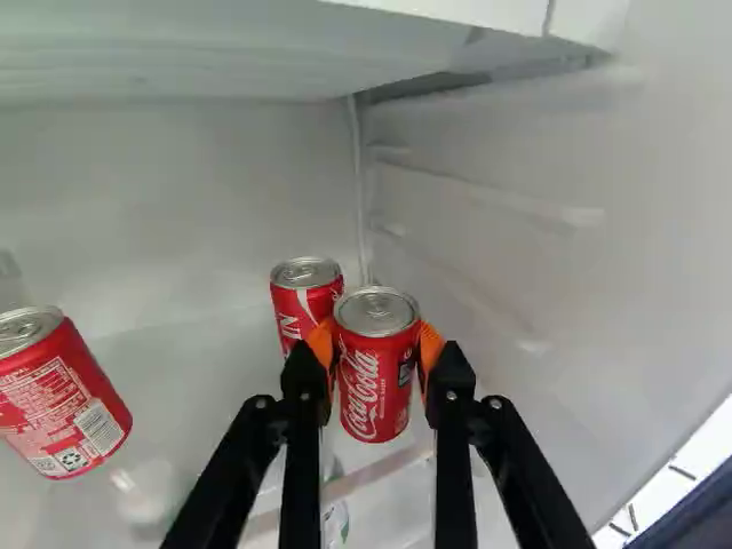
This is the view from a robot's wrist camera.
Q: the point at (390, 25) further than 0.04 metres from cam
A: yes
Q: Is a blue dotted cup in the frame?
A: no
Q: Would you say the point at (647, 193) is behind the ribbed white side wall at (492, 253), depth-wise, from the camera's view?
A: no
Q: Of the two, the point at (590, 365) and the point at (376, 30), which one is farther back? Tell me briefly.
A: The point at (590, 365) is the more distant one.
